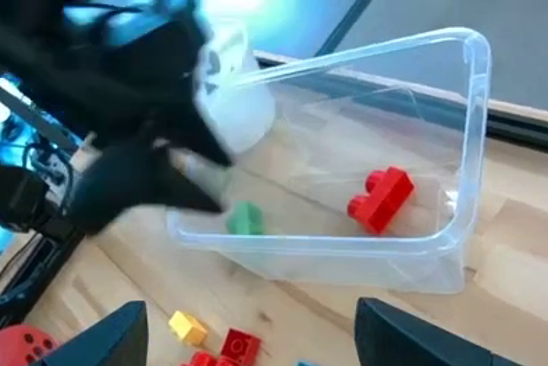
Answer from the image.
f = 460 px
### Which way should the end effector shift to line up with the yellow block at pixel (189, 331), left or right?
Left, that's it.

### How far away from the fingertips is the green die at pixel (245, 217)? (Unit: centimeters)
43.7 centimeters.

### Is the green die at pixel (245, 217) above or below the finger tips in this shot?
In the shot, the green die at pixel (245, 217) is above the finger tips.

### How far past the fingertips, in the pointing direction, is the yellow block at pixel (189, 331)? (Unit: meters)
About 0.354 meters, forward only.

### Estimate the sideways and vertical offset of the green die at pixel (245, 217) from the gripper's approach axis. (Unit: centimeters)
It's 2.2 centimeters right and 10.0 centimeters down in the gripper's frame.

